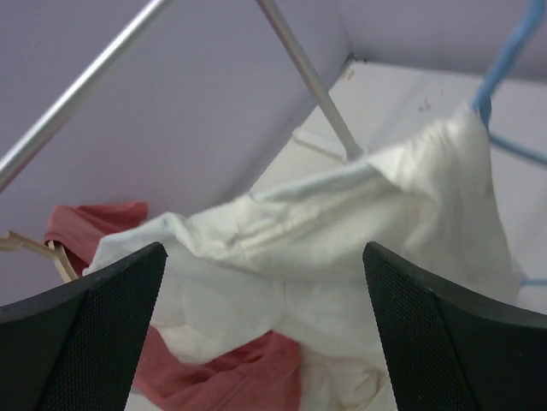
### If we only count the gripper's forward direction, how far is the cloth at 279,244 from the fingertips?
1.5 centimetres

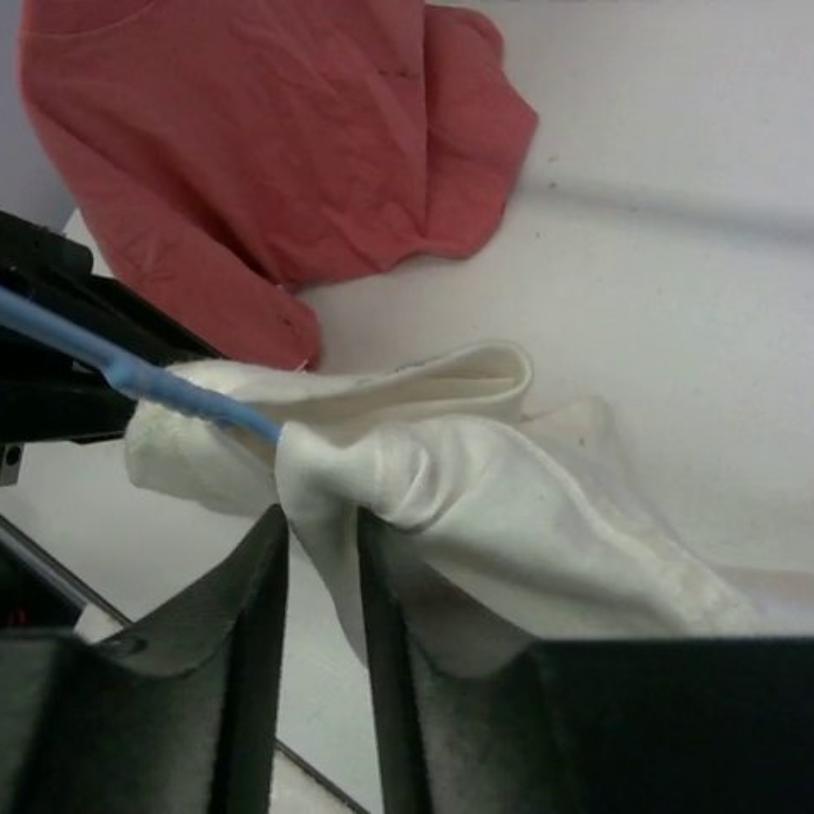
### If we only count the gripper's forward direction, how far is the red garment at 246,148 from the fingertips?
37.7 centimetres

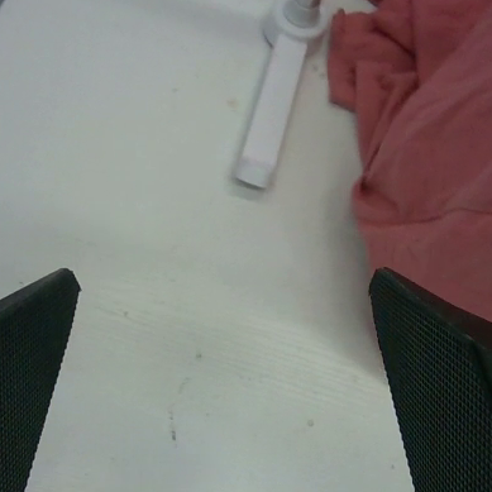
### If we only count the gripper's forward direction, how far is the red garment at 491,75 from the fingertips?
16.1 centimetres

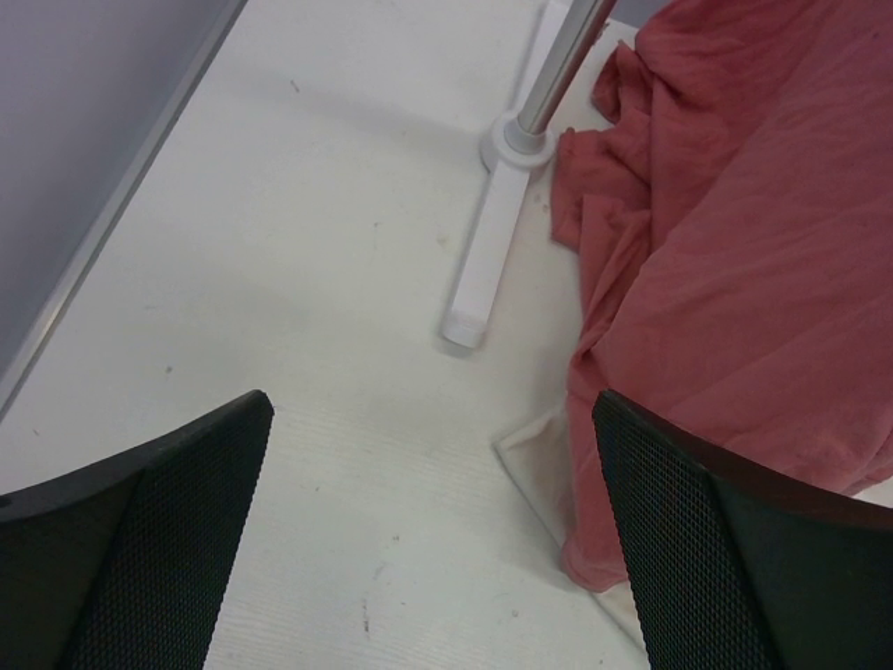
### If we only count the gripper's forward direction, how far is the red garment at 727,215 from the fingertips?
17.5 centimetres

